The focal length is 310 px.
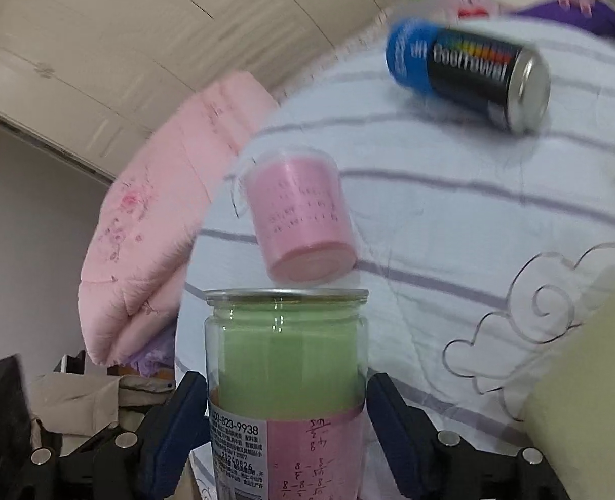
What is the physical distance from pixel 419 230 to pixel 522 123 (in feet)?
0.323

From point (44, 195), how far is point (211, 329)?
337.5 cm

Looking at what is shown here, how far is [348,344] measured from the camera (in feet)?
0.309

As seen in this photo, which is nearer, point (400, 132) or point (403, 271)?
point (403, 271)

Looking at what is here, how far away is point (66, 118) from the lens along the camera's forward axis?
1328 millimetres

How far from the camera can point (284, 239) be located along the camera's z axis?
17.0 centimetres

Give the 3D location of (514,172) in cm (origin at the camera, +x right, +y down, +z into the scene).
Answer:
(12.5, -5.2, 15.5)

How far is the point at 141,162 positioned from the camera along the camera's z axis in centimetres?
114.4

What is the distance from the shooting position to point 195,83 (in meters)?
1.514

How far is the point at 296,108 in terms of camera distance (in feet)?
1.022

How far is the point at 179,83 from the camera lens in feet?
4.870

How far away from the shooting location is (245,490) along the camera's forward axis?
0.081 meters

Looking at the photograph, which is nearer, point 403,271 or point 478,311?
point 478,311

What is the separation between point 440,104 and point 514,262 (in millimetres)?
137

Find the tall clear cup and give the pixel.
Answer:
(285, 409)

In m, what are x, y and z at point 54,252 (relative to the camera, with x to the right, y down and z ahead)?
(-2.260, -0.080, 2.148)

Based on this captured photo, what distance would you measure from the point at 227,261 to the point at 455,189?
18.8 centimetres

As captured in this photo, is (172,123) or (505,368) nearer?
(505,368)
